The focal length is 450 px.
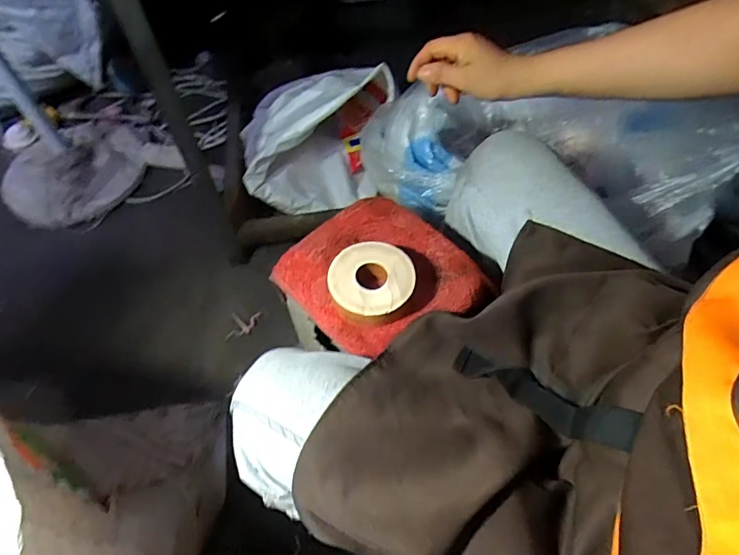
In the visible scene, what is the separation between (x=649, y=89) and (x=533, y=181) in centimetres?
13.8

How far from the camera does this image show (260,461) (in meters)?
0.436

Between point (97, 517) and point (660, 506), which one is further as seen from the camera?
point (97, 517)

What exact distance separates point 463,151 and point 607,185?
268 mm

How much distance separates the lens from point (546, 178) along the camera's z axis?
0.524m

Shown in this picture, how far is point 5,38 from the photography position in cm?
112.0

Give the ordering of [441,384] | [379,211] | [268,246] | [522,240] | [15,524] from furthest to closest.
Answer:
1. [268,246]
2. [379,211]
3. [522,240]
4. [441,384]
5. [15,524]

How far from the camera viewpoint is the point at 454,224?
655 millimetres

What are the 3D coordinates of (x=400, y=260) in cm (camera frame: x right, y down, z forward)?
(3.7, -2.0, 53.8)

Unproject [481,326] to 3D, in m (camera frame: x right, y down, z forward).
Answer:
(0.122, 0.053, 0.491)

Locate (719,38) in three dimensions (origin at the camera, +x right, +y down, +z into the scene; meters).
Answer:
(0.294, -0.200, 0.380)

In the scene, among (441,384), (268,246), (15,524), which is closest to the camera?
(15,524)

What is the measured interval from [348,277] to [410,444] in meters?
0.203

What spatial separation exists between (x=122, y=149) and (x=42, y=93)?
30.0cm

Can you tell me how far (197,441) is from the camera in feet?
2.664

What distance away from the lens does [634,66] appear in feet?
1.361

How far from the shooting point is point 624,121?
77.0cm

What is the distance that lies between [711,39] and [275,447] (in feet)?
1.715

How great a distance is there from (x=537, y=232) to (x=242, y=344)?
0.666 meters

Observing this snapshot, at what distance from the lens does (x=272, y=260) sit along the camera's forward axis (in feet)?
3.457

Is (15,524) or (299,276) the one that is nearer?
(15,524)

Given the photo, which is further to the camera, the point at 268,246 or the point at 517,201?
the point at 268,246

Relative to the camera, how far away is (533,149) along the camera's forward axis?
0.534 metres
